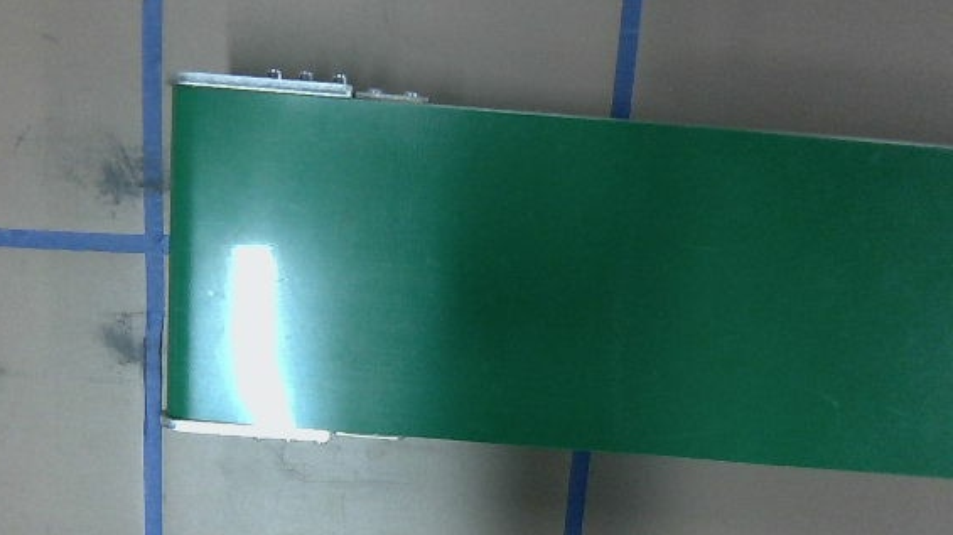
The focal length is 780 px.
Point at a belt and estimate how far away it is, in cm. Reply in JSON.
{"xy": [549, 281], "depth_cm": 35.5}
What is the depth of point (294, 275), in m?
0.355
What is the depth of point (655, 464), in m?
0.437
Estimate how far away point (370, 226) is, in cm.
35.1
